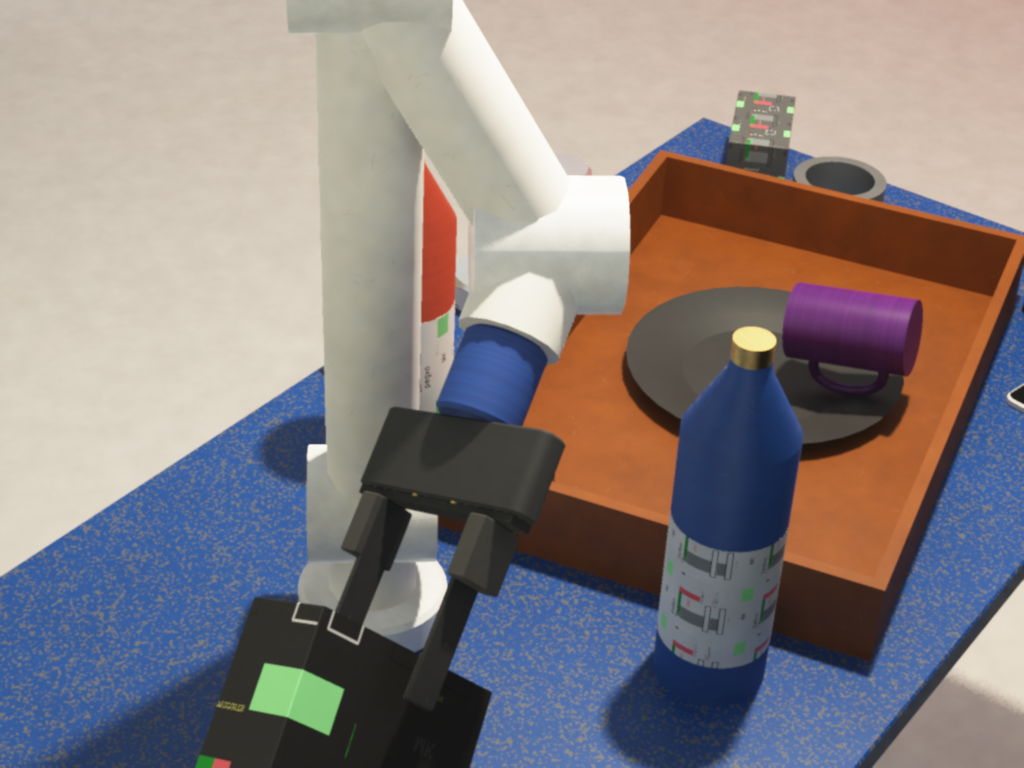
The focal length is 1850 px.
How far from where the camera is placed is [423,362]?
1.590 m

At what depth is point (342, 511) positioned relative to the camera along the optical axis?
1.384 meters

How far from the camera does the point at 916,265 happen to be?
1.943 m

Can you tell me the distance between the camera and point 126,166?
3.764 meters

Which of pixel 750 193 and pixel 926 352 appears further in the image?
pixel 750 193

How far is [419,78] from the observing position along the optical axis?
43.97 inches

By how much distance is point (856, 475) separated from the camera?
1.667 m

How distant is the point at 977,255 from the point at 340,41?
38.69 inches

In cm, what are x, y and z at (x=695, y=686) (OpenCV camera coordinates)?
(14.0, 23.2, 141.9)

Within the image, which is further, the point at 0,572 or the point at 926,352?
the point at 0,572

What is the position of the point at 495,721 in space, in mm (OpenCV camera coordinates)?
(-13, 256, 1404)

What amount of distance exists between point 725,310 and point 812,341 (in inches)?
6.86

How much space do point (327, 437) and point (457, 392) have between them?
235 millimetres

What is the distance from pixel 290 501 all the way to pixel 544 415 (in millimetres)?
260

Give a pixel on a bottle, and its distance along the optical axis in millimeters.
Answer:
(728,529), 1326 millimeters

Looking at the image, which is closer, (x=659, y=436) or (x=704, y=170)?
(x=659, y=436)

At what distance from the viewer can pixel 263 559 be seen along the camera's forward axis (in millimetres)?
1545

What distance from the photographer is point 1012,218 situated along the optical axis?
3.738m
